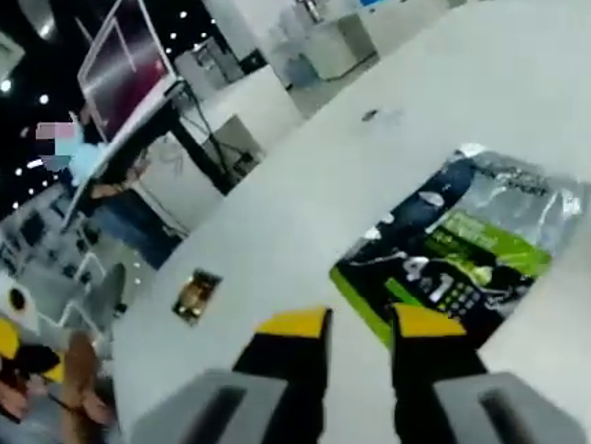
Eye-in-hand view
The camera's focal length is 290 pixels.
| camera-to-spot at (366, 35) distance | 3062 millimeters |
| further back: the spot at (359, 50) or the spot at (485, 172) | the spot at (359, 50) |
| the spot at (359, 50) / the spot at (198, 241) distance | 3668 millimeters |
| closer: the spot at (117, 146) or the spot at (362, 298) | the spot at (362, 298) |
| direct distance the spot at (362, 298)–the spot at (485, 172) | 126 millimeters |
| 3D dist the spot at (366, 35) to the spot at (426, 261) | 3858 millimeters |
